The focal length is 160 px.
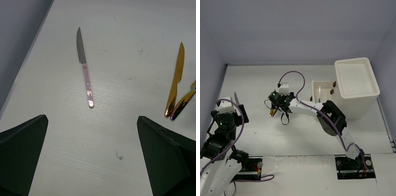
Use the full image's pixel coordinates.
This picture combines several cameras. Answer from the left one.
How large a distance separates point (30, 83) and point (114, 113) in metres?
0.217

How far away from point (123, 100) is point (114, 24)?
22.4 centimetres

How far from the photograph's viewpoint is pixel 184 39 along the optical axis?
43.0 centimetres

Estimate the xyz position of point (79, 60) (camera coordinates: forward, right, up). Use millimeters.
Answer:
(411, -46, 96)

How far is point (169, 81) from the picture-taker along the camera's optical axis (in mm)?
390

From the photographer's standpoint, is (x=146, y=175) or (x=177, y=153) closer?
(x=177, y=153)

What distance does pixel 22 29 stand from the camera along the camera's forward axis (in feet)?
1.409

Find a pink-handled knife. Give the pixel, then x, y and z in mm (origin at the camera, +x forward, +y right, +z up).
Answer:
[85, 69], at (401, -31, 71)

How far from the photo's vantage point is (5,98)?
410 millimetres

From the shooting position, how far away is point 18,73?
0.407m

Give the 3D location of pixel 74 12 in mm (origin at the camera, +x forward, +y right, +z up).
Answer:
(467, -68, 250)

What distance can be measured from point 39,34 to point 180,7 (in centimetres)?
41.6

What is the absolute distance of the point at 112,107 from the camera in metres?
0.369

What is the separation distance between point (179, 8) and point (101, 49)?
269 millimetres

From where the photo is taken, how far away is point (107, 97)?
378 millimetres

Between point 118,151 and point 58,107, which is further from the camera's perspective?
point 58,107

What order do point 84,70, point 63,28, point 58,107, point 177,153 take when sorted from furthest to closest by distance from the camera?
point 63,28 → point 84,70 → point 58,107 → point 177,153

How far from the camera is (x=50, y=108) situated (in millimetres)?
370
